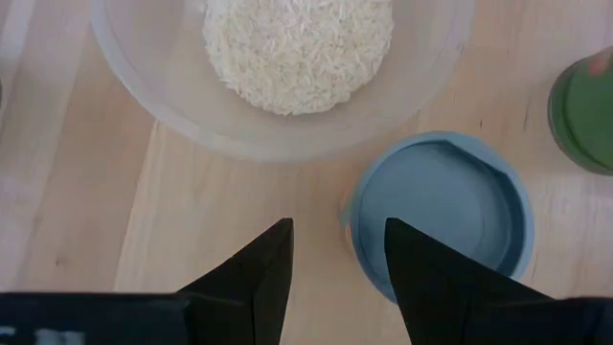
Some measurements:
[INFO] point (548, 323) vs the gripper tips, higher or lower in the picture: lower
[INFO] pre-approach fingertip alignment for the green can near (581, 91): right: 124 millimetres, up: 43 millimetres
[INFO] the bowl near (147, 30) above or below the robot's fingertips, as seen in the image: above
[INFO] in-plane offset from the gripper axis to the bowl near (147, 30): left: 82 millimetres, up: 70 millimetres
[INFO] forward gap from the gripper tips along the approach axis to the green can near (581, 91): 60 millimetres
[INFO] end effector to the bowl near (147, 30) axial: 53 millimetres
